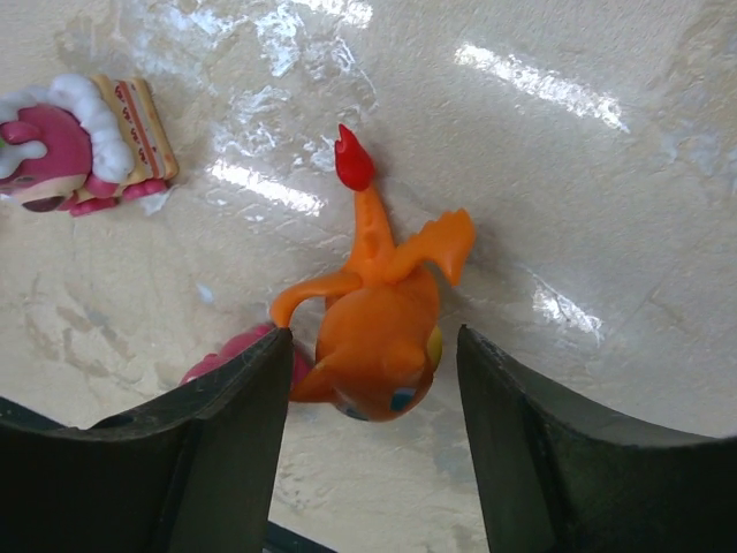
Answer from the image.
Input: Estimate how much forward motion is left before the fingertips come level with the pink toy at column 85, row 146.
A. 44 mm
B. 27 mm
Output: A
Input: From fingertips to the orange creature, what's the distance?
A. 98 mm
B. 29 mm
C. 53 mm
D. 15 mm
Output: B
Input: Must the jaws be moved left so they line up with the pink toy at column 85, row 146?
A. Yes
B. No
Output: A
